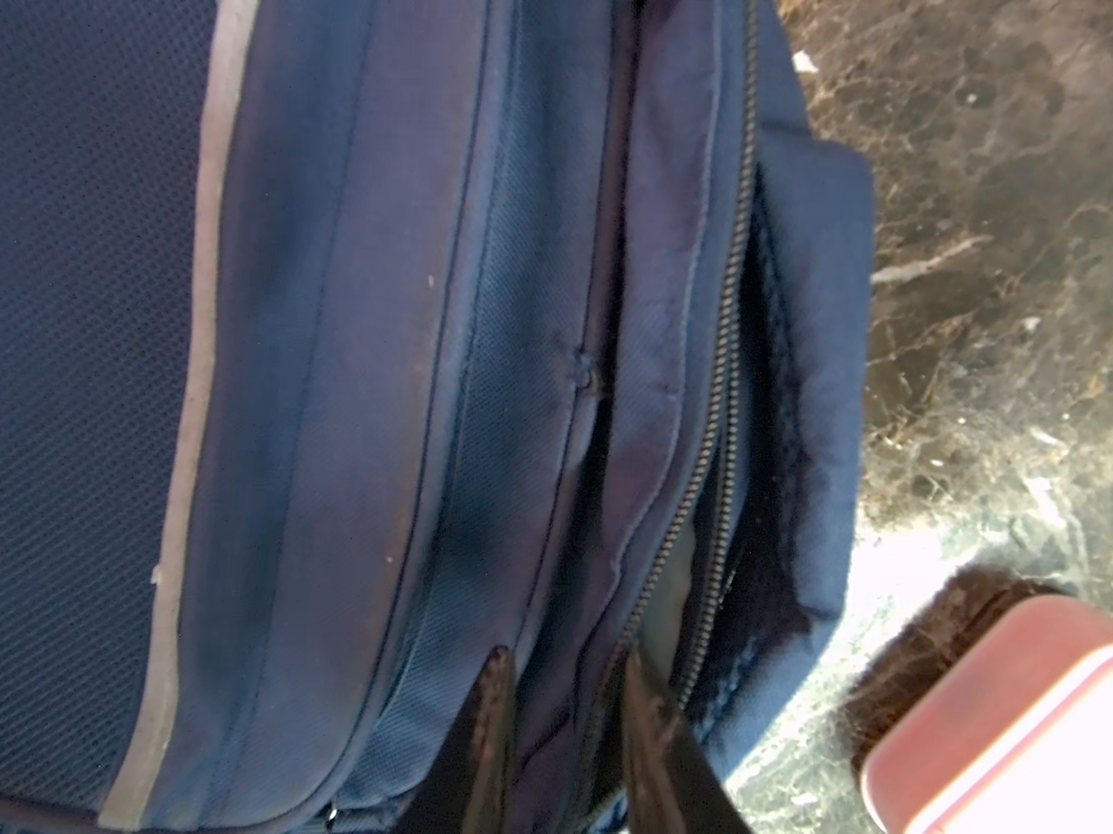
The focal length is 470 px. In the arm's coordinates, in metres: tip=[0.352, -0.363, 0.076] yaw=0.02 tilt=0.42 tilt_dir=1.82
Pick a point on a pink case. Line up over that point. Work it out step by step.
Pink case: at (1075, 731)
Going straight down, the gripper lands at: (567, 632)
Error right in the picture ≈ 0.125 m
Error up in the picture ≈ -0.027 m
Picture right, in the arm's axes = (cos(yaw), sin(yaw)) = (cos(0.02), sin(0.02)) = (1.000, 0.020)
Picture up, in the arm's axes = (-sin(yaw), cos(yaw)) = (-0.020, 1.000)
Move = error right × picture right + error up × picture up = 0.125 × (1.000, 0.020) + (-0.027) × (-0.020, 1.000) = (0.126, -0.025) m
Target = tip + move = (0.352, -0.363) + (0.126, -0.025) = (0.478, -0.388) m
Distance to move = √(0.126² + (-0.025)²) = 0.128 m
Lined up to begin with (within 0.02 m)? 0.128 ≥ 0.02, so no
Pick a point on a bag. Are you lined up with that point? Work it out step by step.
Bag: at (394, 299)
Going straight down, the gripper lands at: (567, 632)
Error right in the picture ≈ -0.034 m
Error up in the picture ≈ 0.071 m
Picture right, in the arm's axes = (cos(yaw), sin(yaw)) = (cos(0.02), sin(0.02)) = (1.000, 0.020)
Picture up, in the arm's axes = (-sin(yaw), cos(yaw)) = (-0.020, 1.000)
Move = error right × picture right + error up × picture up = -0.034 × (1.000, 0.020) + 0.071 × (-0.020, 1.000) = (-0.035, 0.070) m
Target = tip + move = (0.352, -0.363) + (-0.035, 0.070) = (0.317, -0.293) m
Distance to move = √((-0.035)² + 0.070²) = 0.078 m
Lined up (within 0.02 m)? 0.078 ≥ 0.02, so no
